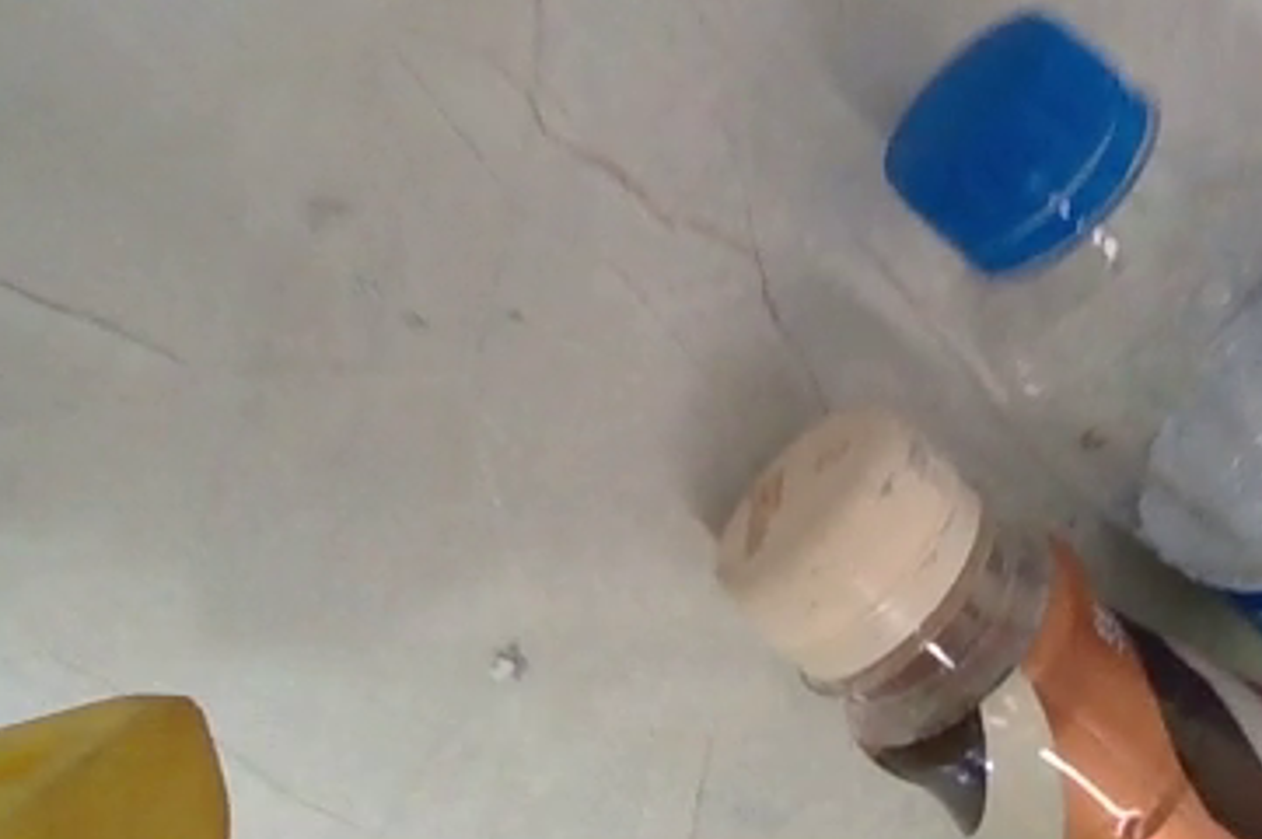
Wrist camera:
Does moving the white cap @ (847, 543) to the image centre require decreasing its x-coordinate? Yes
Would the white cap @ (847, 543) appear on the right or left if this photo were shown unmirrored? Right
